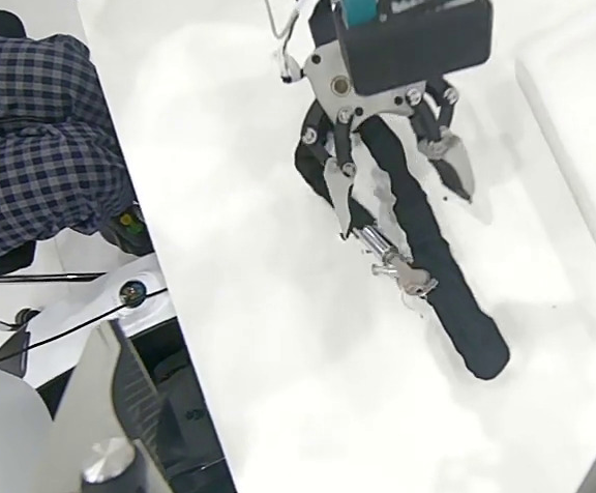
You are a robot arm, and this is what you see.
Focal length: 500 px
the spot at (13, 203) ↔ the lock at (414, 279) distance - 25.2 inches.
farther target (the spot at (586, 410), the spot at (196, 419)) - The spot at (196, 419).
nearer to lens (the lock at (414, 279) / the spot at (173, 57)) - The lock at (414, 279).
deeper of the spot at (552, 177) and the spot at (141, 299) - The spot at (141, 299).
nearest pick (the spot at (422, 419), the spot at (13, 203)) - The spot at (422, 419).
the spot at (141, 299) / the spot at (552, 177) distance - 25.7 inches.
